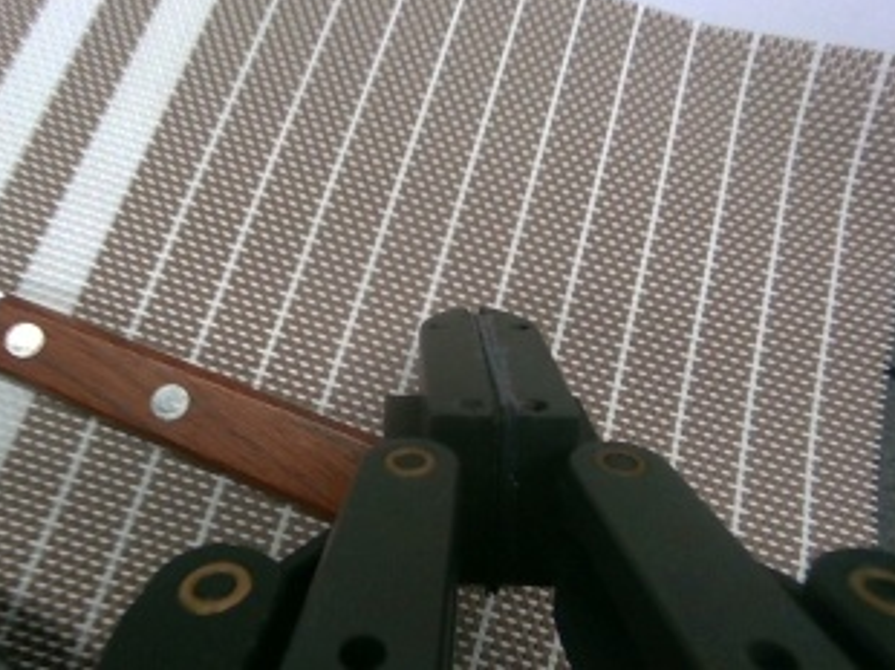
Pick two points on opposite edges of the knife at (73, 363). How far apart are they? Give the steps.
Actual size ≈ 1.3 cm
Edges: (60, 397), (90, 324)
Apparent size = √((90 - 60)² + (397 - 324)²) = 79 px
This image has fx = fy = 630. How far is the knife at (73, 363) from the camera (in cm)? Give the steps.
Depth = focal length × actual size / apparent size = 630 × 1.3 / 79 = 10.4 cm
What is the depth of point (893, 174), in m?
0.137
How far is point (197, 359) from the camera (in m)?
0.116
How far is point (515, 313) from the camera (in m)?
0.123
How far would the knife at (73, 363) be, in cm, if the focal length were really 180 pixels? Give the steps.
Depth = focal length × actual size / apparent size = 180 × 1.3 / 79 = 3.0 cm
